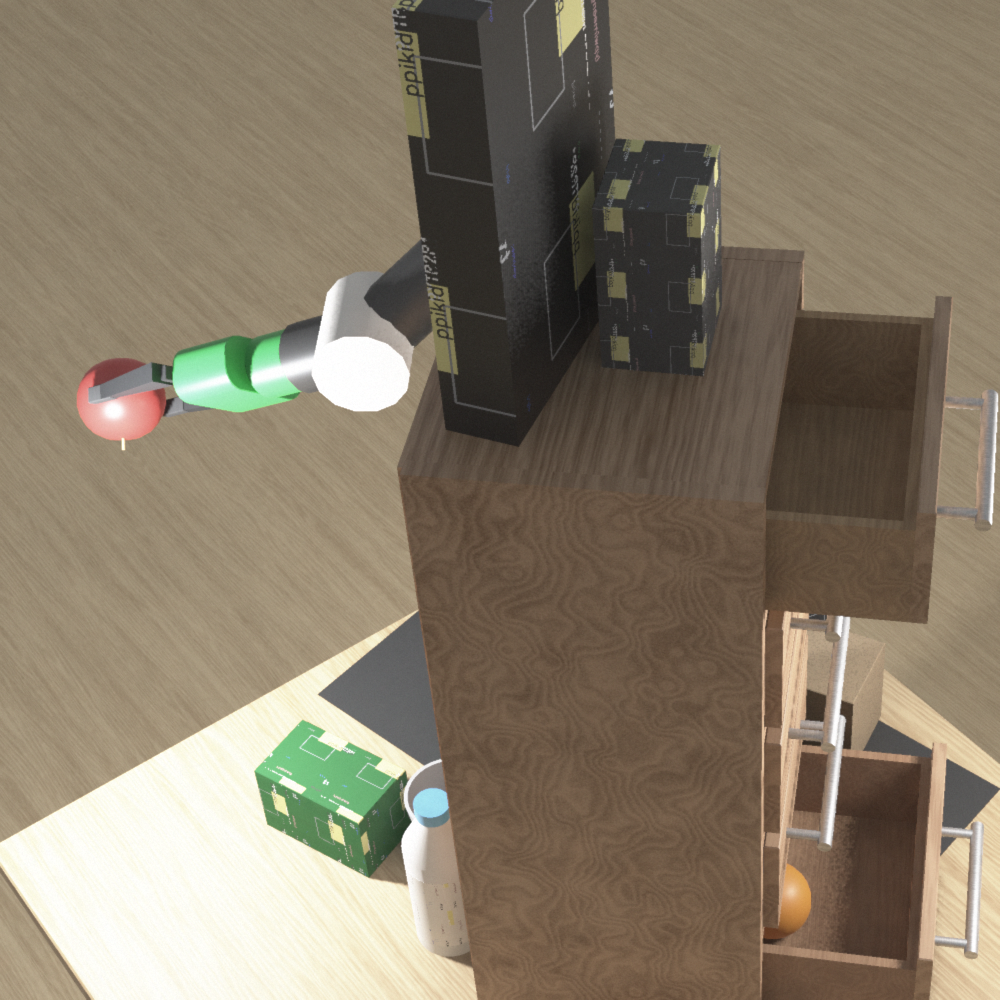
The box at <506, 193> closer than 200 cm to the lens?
Yes

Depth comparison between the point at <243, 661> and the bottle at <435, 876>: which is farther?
The point at <243, 661>

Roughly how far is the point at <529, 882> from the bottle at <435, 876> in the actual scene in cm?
13 cm

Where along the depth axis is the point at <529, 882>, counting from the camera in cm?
163 cm

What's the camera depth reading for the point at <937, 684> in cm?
298 cm

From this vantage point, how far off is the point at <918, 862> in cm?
172 cm

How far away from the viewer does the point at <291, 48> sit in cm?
439 cm

